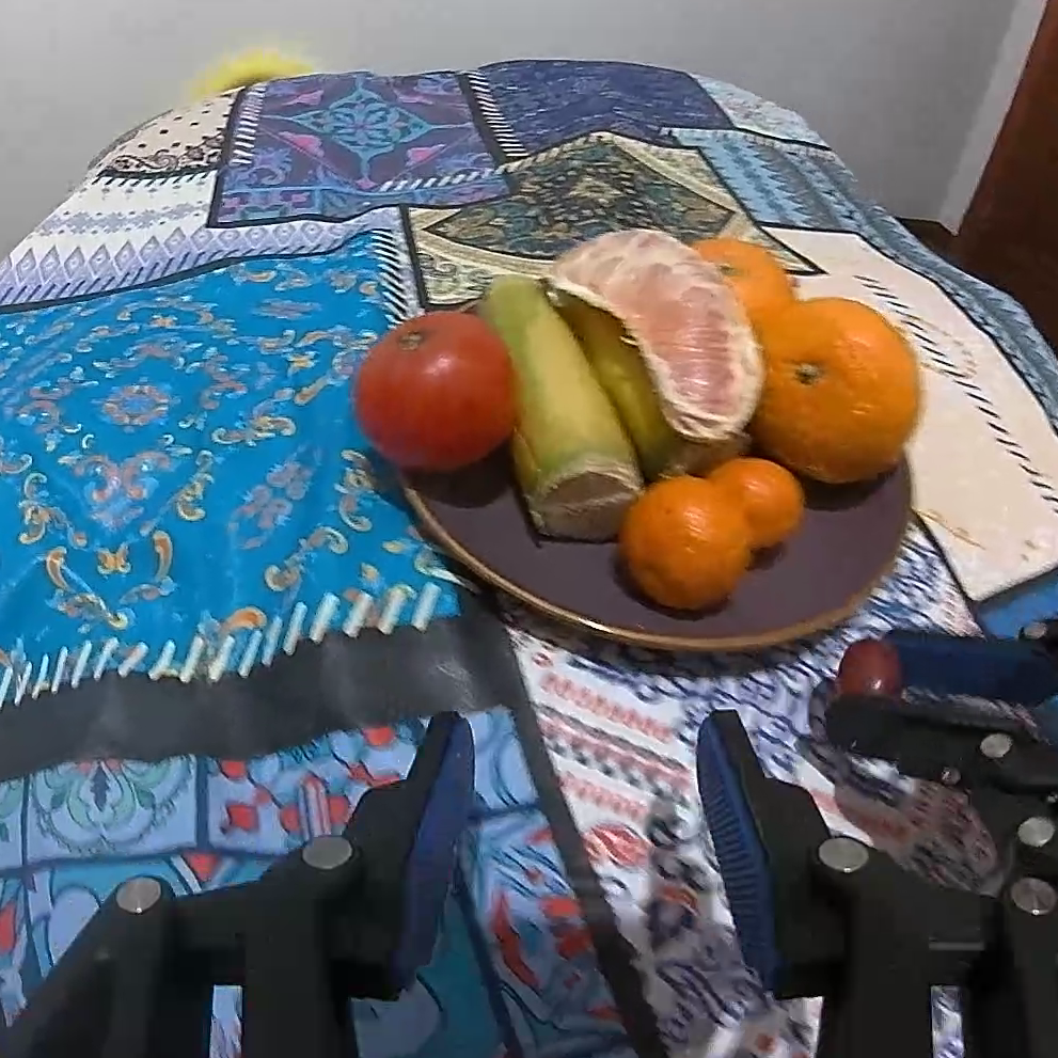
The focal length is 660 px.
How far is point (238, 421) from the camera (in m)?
0.217
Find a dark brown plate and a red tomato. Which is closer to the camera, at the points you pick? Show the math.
Dark brown plate: at (821, 574), depth ~ 20.6 cm
Red tomato: at (436, 387), depth ~ 17.4 cm
Depths: 17.4 < 20.6
Answer: red tomato
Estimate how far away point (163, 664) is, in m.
0.166
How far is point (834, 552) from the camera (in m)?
0.213
